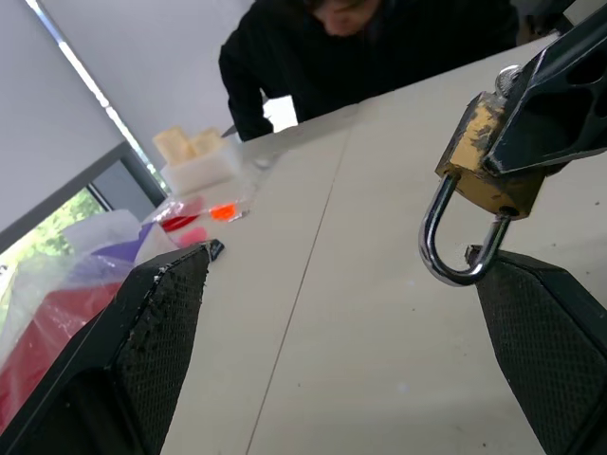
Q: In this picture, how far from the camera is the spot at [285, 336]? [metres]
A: 0.294 m
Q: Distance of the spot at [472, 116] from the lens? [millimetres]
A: 84 mm
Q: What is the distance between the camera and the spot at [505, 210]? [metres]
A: 0.086 m
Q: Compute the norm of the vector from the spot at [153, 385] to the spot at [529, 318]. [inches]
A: 2.9 in
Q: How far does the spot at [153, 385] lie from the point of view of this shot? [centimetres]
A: 6.6 cm
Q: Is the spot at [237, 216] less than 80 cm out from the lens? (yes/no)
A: yes
